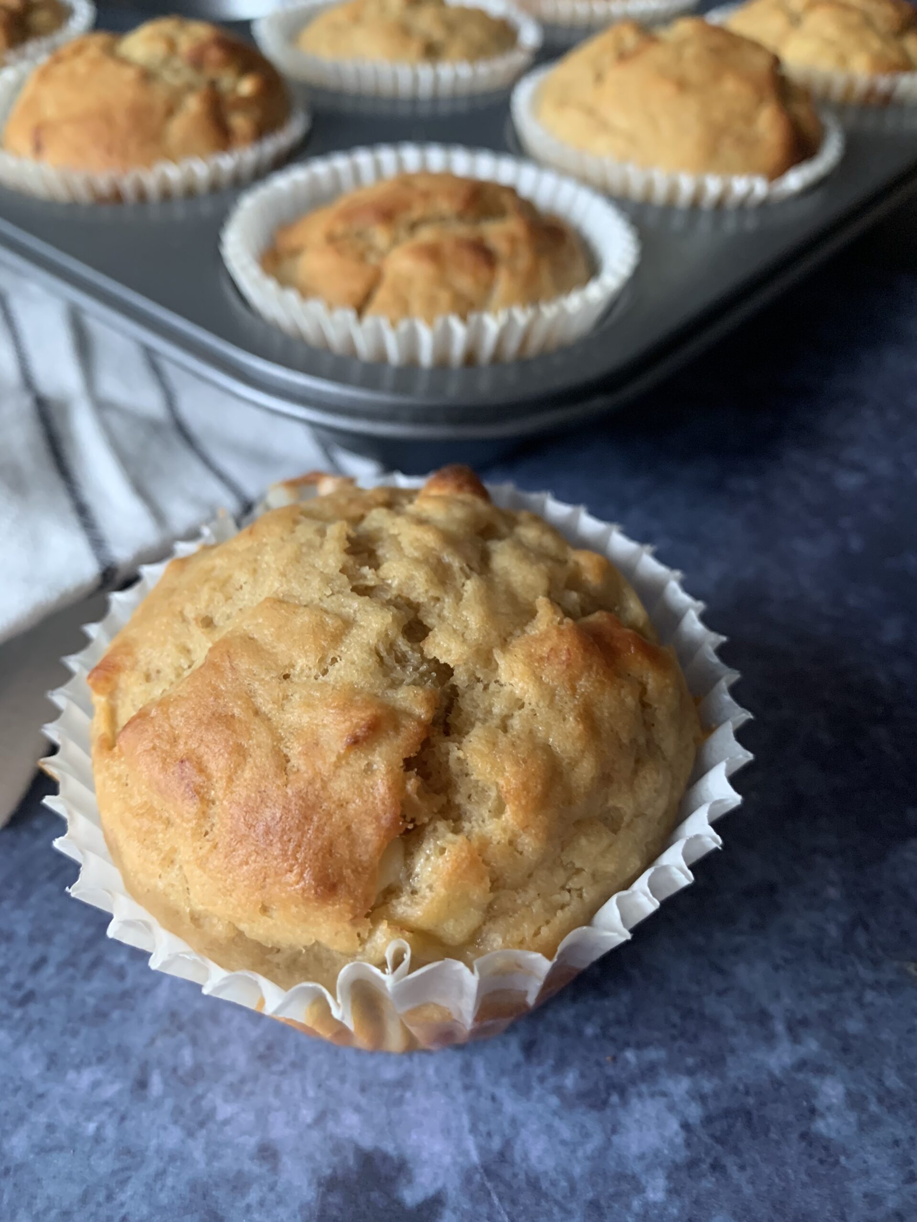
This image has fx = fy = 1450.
Q: dist the white paper liner at (434,984) to the golden brown muffin at (388,732) in cm?
A: 2.6 centimeters.
Q: For this image, determine the depth of the golden brown muffin at (388,732). (in cm)
A: 15.2 centimeters.
Q: Point (667,1008) is how far from point (19,1020) in cm?
A: 7.7 centimeters.
Q: Which is the more faraway one, point (667,1008) or point (484,387)?
A: Point (484,387).
Q: How far do you reckon point (484,387) is from point (516,657) in cm?
A: 6.6 centimeters.
Q: What's the camera's distance to the white paper liner at (434,984) in cm?
A: 14.8 centimeters.
Q: Estimate the distance from the camera to point (19,1020). (in cm)
A: 17.3 centimeters.
Q: camera to point (516,657) distance pls
(in cm)
A: 16.0 centimeters.
